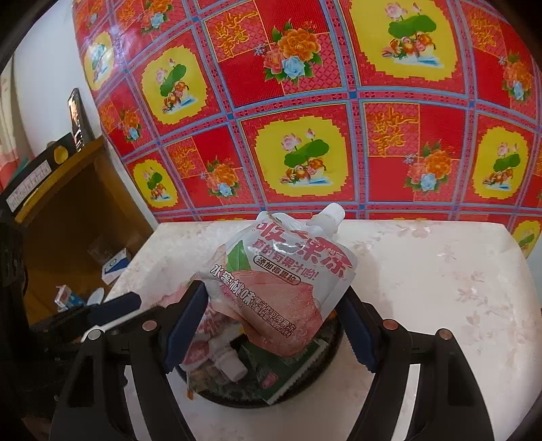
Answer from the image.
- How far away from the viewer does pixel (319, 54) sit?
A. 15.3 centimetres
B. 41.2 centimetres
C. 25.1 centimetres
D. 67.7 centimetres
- A. 15.3 centimetres
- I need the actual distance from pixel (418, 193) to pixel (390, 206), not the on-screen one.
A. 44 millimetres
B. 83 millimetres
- A. 44 millimetres
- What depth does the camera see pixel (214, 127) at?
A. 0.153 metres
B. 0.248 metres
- B. 0.248 metres
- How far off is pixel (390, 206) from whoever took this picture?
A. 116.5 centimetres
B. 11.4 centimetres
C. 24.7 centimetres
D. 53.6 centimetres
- C. 24.7 centimetres
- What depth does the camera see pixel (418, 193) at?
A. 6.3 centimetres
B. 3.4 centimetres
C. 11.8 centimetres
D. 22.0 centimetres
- D. 22.0 centimetres
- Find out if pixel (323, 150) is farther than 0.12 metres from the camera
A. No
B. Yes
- B. Yes
